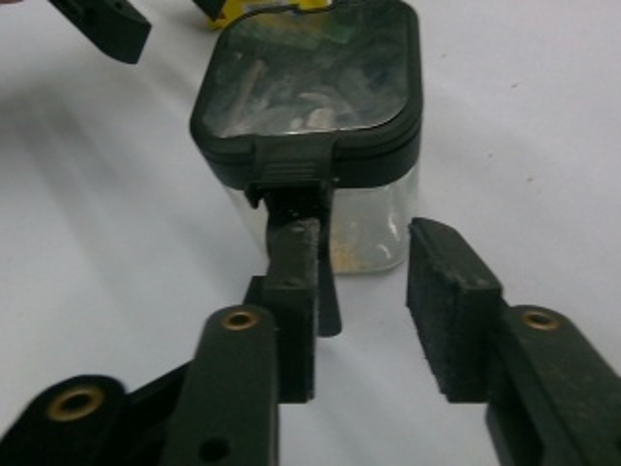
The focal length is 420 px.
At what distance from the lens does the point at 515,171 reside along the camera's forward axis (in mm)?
205

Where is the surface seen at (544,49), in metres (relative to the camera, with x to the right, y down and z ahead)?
(0.141, -0.111, 0.246)

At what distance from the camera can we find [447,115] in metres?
0.233

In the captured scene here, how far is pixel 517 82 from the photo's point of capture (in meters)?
0.237

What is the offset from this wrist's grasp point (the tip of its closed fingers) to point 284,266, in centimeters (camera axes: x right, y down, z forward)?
(-1.9, 0.0, -3.3)

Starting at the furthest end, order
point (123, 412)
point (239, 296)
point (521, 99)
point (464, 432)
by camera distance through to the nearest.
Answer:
point (521, 99), point (239, 296), point (464, 432), point (123, 412)

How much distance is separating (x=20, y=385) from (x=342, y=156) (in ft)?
0.606

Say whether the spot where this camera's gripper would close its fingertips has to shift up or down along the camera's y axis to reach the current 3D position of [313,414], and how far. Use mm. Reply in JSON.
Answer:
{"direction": "down", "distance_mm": 65}

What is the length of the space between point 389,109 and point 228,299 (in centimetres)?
11.9

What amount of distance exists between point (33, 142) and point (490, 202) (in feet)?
0.948

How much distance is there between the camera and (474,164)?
0.212 m

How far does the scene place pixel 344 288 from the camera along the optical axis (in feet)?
0.625

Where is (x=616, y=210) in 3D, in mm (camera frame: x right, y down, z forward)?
(138, -10, 183)

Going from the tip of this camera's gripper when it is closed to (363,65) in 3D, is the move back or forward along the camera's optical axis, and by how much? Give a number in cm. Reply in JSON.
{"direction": "forward", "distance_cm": 2.2}

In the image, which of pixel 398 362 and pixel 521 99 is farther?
pixel 521 99

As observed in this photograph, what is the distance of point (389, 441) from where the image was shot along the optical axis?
154mm

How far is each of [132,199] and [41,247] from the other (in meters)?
0.055

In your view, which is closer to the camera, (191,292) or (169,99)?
(191,292)

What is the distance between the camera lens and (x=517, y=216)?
19.2cm

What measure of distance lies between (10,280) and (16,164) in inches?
3.58

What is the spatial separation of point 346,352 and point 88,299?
0.133m

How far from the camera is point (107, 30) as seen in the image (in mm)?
170

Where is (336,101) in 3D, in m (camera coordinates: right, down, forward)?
(0.008, -0.040, 0.128)

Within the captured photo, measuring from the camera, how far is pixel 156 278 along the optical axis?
213 millimetres

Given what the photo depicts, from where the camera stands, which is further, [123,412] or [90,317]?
[90,317]

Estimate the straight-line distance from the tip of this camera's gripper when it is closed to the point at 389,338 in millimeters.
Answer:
75

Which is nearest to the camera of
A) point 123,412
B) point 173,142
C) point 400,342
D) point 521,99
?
point 123,412
